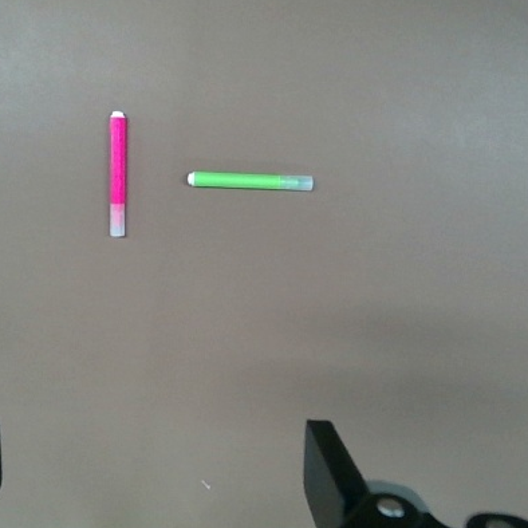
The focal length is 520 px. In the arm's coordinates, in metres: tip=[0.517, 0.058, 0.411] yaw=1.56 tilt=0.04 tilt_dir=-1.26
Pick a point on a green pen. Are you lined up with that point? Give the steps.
Green pen: pixel (199, 178)
Spot straight below the gripper: (194, 249)
Gap right in the image ~ 0.006 m
Gap up in the image ~ 0.078 m
Image right, in the arm's axes = (cos(yaw), sin(yaw)) = (cos(1.56), sin(1.56)) = (0.011, 1.000)
Image up, in the arm's axes = (-sin(yaw), cos(yaw)) = (-1.000, 0.011)
Move = gap right * image right + gap up * image up = 0.006 * (0.011, 1.000) + 0.078 * (-1.000, 0.011) = (-0.078, 0.007) m
Goal = tip + move = (0.517, 0.058) + (-0.078, 0.007) = (0.439, 0.065) m
Distance to move = sqrt((-0.078)**2 + 0.007**2) = 0.078 m
Lined up (within 0.02 m)? 0.078 >= 0.02, so no
